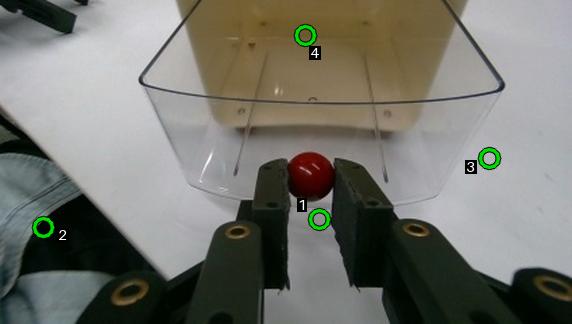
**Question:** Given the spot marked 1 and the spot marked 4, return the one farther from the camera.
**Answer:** the spot marked 4

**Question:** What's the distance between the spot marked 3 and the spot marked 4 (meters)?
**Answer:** 0.194 m

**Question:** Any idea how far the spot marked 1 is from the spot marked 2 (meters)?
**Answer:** 0.229 m

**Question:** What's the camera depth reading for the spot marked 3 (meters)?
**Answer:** 0.185 m

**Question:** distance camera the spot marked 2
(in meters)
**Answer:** 0.237 m

